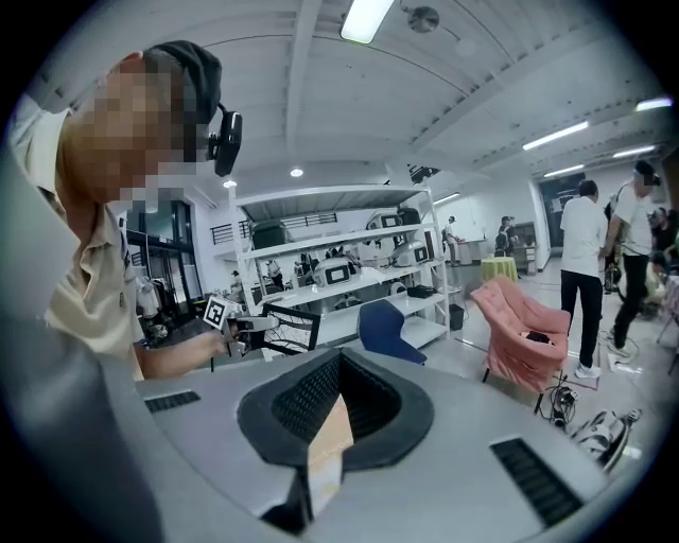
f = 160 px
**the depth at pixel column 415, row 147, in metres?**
Maybe 2.070 m.

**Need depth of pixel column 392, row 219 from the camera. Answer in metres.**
1.640 m from the camera.

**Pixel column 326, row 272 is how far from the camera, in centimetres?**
The camera is 143.3 cm from pixel column 326, row 272.

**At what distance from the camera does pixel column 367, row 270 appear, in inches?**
58.1 in or so.

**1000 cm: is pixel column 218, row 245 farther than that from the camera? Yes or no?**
No

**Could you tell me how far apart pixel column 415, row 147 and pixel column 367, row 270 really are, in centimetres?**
227.8 cm or so.

